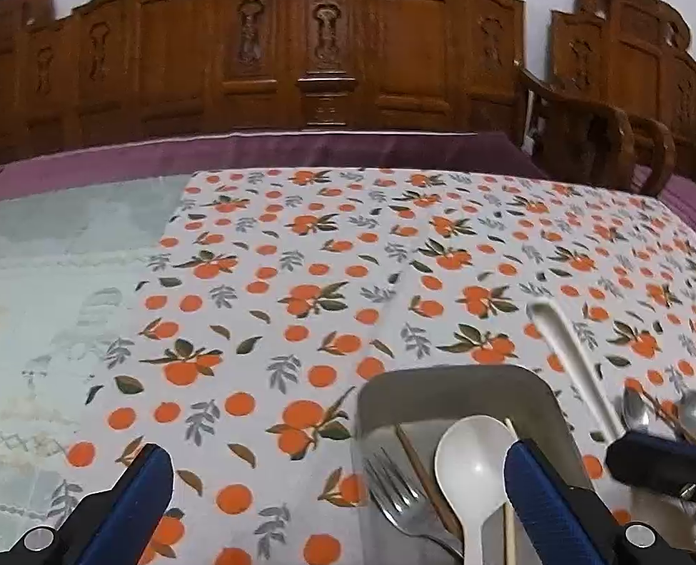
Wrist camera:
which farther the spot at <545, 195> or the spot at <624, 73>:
The spot at <624, 73>.
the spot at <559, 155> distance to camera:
97.0cm.
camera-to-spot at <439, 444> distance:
25.3cm.
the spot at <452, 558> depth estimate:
20.5cm.
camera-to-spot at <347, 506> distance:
23.4cm.
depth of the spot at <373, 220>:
51.8cm.
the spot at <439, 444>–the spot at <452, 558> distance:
7.3cm.
